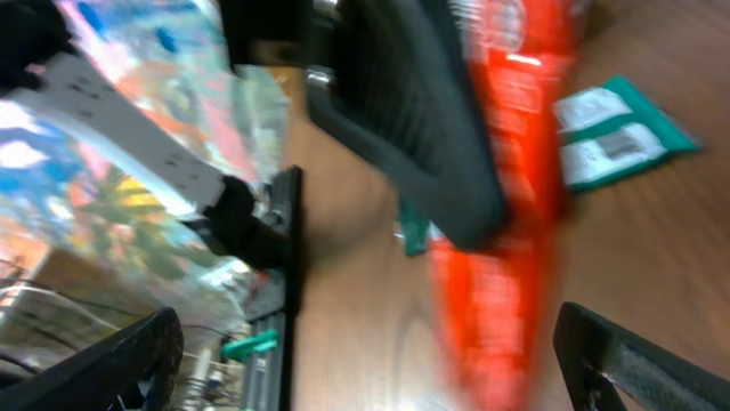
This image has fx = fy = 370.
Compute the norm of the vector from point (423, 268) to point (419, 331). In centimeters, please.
7.3 cm.
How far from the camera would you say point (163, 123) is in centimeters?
102.4 cm.
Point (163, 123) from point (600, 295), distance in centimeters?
107.9 cm.
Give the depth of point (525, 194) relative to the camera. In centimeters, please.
6.4 cm.
